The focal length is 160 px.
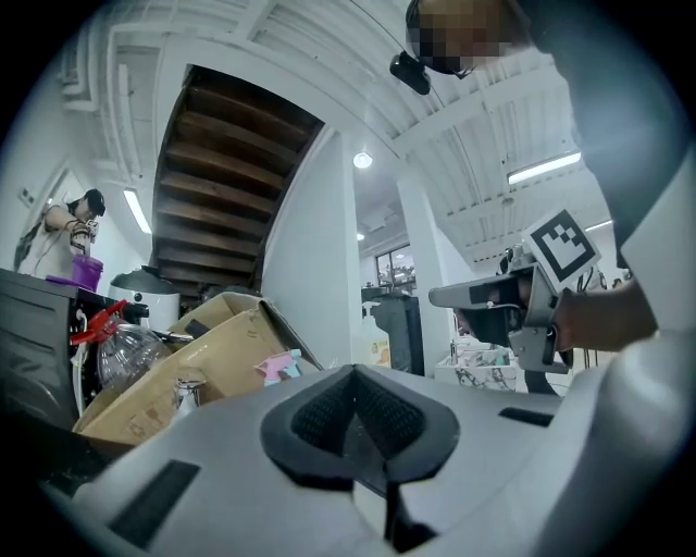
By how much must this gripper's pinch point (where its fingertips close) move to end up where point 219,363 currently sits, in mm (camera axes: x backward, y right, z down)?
(-114, -240, 96)

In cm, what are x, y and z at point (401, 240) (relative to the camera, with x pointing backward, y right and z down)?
(-686.2, 221.9, -166.8)

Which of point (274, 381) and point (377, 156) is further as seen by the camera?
point (377, 156)

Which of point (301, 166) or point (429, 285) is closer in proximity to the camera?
point (429, 285)

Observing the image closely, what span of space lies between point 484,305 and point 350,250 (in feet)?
2.611

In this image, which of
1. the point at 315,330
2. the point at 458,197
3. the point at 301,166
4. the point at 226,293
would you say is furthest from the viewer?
the point at 458,197

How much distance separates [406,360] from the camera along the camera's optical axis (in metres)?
1.095

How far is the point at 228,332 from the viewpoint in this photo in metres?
0.243

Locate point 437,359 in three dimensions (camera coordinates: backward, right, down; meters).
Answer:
(-1.202, 0.728, 0.675)

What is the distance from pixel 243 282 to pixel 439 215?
3345mm

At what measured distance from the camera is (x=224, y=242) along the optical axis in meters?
1.624

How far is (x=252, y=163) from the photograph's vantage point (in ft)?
4.134

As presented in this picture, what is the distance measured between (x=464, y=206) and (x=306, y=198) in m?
2.737

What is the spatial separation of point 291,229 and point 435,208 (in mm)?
2281

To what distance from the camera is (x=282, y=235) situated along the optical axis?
179.5cm

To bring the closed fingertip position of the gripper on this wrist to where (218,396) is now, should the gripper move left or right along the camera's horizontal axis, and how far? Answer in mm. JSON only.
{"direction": "left", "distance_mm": 247}

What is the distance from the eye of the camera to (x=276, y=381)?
0.247 metres

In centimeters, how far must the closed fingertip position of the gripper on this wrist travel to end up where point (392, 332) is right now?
109.4

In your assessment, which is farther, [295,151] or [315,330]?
[295,151]

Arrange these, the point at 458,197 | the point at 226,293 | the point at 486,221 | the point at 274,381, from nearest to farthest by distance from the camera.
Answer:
the point at 274,381 < the point at 226,293 < the point at 458,197 < the point at 486,221

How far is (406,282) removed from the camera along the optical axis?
7124 mm

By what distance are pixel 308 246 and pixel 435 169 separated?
6.448 ft

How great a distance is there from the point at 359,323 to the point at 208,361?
67.0cm

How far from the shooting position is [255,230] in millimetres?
1676

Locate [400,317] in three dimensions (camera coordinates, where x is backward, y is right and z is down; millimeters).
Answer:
(-1218, 385, 293)

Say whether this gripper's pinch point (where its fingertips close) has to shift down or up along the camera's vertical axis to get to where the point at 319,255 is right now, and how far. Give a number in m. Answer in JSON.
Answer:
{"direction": "up", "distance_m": 0.215}

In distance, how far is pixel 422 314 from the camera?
1365 millimetres
